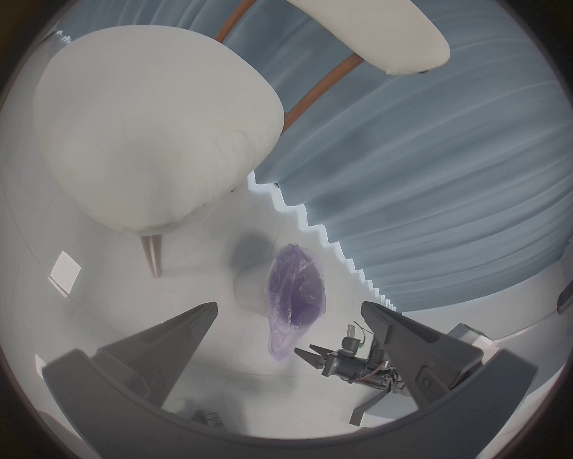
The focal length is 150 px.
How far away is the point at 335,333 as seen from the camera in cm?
79.3

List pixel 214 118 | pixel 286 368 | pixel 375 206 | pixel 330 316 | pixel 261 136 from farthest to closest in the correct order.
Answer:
1. pixel 330 316
2. pixel 375 206
3. pixel 286 368
4. pixel 261 136
5. pixel 214 118

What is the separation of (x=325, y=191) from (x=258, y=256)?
0.436 metres

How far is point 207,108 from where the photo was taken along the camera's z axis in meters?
0.125

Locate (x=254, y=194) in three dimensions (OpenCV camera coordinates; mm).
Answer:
(-155, -174, 737)

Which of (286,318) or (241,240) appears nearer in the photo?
(286,318)

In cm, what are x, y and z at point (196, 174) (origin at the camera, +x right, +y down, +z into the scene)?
(-6.7, -4.2, 10.2)

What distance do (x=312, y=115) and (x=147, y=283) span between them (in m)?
0.784

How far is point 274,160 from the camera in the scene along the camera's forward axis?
2.230ft

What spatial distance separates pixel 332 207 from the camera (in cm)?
83.5

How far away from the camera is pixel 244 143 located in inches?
5.41

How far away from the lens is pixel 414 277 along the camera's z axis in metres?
0.970

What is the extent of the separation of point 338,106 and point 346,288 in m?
1.050

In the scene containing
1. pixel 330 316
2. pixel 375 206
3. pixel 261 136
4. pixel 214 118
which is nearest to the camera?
pixel 214 118

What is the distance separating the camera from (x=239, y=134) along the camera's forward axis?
0.136 metres

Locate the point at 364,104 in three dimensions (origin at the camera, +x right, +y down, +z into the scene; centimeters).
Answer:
(25.5, -41.0, 38.2)

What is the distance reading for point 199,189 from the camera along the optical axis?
0.337 ft

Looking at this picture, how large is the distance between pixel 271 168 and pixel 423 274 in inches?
51.44

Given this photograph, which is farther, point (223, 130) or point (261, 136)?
point (261, 136)

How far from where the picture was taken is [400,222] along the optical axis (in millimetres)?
699

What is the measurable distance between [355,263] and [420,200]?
656 millimetres

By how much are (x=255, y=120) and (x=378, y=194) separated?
671 millimetres

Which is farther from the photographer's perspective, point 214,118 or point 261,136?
point 261,136
